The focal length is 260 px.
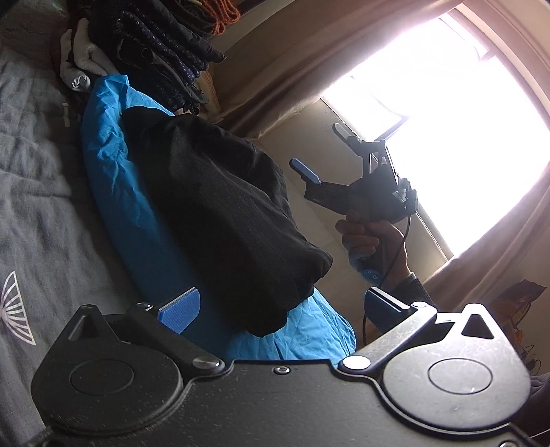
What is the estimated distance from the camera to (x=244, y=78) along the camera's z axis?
1126 mm

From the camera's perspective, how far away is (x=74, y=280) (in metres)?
0.146

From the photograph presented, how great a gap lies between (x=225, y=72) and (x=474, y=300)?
5.352 feet

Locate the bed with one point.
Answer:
(37, 213)

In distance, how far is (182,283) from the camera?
20.8cm

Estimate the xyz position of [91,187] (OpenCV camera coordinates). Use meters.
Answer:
(-0.190, -0.041, 0.205)

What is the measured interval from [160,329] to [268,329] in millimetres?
152

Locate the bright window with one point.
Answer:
(447, 138)

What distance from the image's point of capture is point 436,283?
3.100ft

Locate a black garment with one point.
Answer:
[220, 213]

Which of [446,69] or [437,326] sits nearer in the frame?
[437,326]

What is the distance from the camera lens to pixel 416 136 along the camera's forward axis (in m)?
1.056

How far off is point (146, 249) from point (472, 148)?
139.6 centimetres

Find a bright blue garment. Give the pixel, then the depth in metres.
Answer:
[113, 165], 0.212 metres

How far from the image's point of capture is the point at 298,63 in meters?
1.026

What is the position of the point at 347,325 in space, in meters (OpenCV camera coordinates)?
(0.125, 0.182, 0.452)

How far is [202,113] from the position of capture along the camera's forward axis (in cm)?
105.7

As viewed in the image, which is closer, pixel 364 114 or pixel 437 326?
pixel 437 326

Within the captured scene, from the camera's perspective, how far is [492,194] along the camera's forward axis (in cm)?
96.7

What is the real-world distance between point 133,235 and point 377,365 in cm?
21.4

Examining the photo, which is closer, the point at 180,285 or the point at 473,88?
the point at 180,285
